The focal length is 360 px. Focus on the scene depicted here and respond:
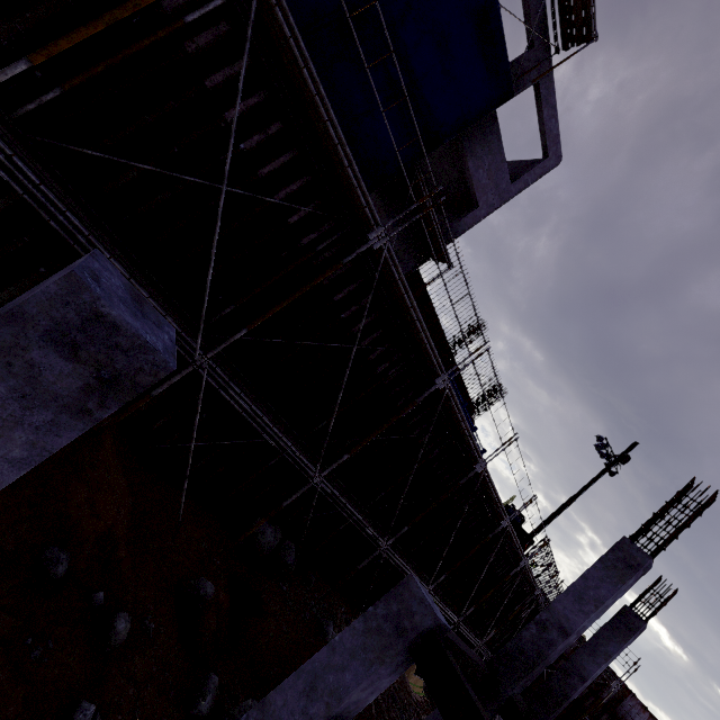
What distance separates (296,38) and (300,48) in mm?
122

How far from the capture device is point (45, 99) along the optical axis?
5.20 m

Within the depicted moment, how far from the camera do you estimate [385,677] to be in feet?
14.6

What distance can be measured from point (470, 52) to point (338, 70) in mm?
4373

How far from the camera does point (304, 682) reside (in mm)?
4496

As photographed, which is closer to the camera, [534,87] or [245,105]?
[245,105]

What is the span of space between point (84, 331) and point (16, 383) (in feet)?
1.19

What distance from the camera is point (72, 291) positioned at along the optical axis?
154 cm

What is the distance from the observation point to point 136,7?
4.19 m

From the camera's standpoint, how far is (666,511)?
339 inches

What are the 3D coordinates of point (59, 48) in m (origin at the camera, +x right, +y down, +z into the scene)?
(-3.40, -3.51, 4.07)

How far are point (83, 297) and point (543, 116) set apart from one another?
1854cm

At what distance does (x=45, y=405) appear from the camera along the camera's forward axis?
1.67 meters

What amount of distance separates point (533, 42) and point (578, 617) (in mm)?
18159

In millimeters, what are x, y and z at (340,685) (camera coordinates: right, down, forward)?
(-236, 3898, 4309)

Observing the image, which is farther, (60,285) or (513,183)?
(513,183)

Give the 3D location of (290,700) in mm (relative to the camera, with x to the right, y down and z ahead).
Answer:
(-850, 4180, 4422)

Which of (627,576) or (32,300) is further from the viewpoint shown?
(627,576)

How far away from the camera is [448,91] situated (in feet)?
35.9

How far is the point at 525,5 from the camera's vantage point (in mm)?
12750

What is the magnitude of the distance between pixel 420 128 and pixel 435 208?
7449 mm

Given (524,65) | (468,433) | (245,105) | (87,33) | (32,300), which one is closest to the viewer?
(32,300)

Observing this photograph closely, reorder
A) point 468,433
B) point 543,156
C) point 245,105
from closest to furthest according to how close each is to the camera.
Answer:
point 245,105
point 468,433
point 543,156
